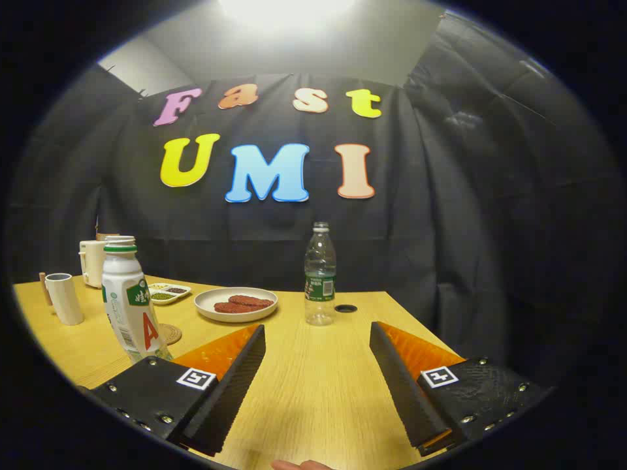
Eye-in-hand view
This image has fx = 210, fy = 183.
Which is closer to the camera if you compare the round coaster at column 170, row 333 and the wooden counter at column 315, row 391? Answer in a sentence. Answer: Between the round coaster at column 170, row 333 and the wooden counter at column 315, row 391, the one closer to the camera is the wooden counter.
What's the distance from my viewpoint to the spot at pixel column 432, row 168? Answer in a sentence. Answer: The depth of the spot at pixel column 432, row 168 is 80.8 centimeters.
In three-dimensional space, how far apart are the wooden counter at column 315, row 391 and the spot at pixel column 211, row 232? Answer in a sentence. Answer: The distance of the wooden counter at column 315, row 391 from the spot at pixel column 211, row 232 is about 74.5 centimeters.
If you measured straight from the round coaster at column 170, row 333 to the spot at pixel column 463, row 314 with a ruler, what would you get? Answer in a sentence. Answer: The actual distance between the round coaster at column 170, row 333 and the spot at pixel column 463, row 314 is close to 105.0 centimeters.
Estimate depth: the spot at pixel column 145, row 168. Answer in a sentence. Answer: The z-distance from the camera to the spot at pixel column 145, row 168 is 75.0 centimeters.
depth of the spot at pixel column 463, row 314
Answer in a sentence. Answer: The distance from the camera to the spot at pixel column 463, row 314 is 71.8 centimeters.
